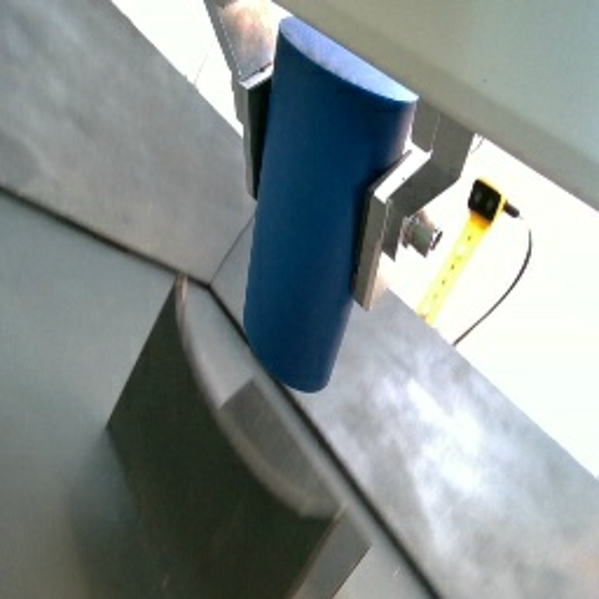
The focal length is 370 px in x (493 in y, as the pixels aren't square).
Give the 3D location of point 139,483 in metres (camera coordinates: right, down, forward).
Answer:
(-0.076, 0.068, 0.181)

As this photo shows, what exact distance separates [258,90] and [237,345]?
323mm

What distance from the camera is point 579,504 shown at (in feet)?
1.137

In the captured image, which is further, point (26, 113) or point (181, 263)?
point (181, 263)

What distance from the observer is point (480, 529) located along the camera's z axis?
0.329 meters

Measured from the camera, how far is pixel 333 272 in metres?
0.127

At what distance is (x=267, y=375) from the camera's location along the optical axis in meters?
0.425

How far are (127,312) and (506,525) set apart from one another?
0.367 m

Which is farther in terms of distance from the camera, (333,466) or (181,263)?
(181,263)

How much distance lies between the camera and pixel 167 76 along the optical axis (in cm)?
45.9

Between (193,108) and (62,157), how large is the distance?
196mm

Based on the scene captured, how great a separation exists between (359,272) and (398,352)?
336 millimetres

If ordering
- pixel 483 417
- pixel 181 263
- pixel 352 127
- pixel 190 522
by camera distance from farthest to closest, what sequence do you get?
pixel 181 263, pixel 483 417, pixel 190 522, pixel 352 127

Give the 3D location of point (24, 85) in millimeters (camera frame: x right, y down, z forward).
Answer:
(-236, -143, 320)

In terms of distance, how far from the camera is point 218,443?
158mm

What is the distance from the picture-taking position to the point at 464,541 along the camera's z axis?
323mm

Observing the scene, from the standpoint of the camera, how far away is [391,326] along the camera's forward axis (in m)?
0.464

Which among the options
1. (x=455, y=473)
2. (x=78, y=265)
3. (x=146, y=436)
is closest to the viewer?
(x=146, y=436)

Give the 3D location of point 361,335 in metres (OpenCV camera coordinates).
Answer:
(0.085, 0.031, 0.453)

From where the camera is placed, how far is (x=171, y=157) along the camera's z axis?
45.5cm

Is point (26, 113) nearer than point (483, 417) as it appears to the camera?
Yes

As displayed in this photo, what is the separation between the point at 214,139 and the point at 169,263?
0.545 ft

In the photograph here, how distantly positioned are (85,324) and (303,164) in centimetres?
21.1
